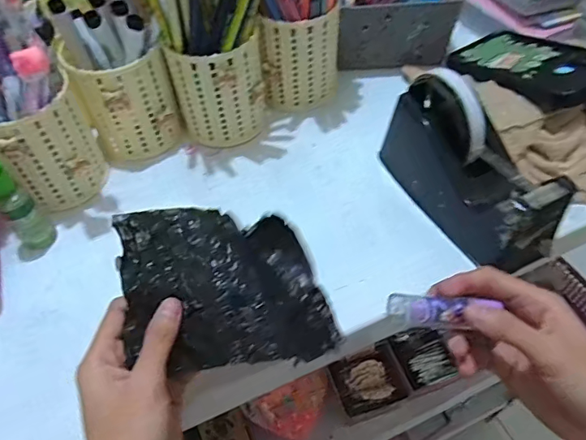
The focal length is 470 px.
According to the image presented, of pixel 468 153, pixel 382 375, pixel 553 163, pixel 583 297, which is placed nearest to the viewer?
pixel 468 153

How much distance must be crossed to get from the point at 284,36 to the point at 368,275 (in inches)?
8.95

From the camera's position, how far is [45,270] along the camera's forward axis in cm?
38.4

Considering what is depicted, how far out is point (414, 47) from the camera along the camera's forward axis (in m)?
0.504

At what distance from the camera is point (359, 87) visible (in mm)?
511

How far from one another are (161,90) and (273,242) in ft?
0.644

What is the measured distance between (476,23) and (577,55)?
16.8 cm

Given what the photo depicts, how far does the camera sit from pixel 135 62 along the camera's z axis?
384mm

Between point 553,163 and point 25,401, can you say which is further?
point 553,163

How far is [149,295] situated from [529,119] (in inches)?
13.62

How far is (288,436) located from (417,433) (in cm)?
47.5

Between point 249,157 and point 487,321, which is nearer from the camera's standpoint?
point 487,321

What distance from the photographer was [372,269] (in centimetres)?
37.3

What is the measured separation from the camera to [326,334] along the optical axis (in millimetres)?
306

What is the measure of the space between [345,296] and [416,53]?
29.9cm

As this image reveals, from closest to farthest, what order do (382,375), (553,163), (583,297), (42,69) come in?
1. (42,69)
2. (553,163)
3. (382,375)
4. (583,297)

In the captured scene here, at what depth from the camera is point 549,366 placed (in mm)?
251

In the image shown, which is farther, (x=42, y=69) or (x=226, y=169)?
(x=226, y=169)

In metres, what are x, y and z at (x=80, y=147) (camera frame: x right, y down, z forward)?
(-0.182, -0.062, 0.400)

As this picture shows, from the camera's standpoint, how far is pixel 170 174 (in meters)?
0.442

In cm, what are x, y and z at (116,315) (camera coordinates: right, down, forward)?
(-10.3, 5.6, 27.1)

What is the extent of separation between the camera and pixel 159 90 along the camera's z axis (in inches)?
16.57

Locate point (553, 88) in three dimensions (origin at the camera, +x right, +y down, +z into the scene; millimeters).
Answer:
(225, -113, 403)
